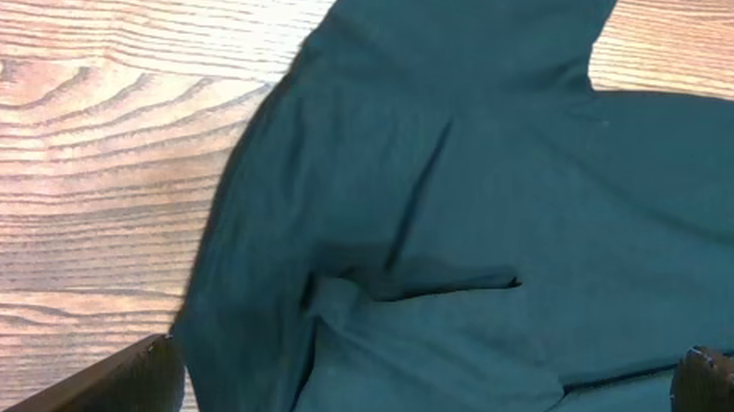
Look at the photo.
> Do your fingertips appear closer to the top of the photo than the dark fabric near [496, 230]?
no
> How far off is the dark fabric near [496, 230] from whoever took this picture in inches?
13.5 inches
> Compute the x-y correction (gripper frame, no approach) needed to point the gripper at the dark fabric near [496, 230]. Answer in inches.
right 1.7 inches, down 4.2 inches
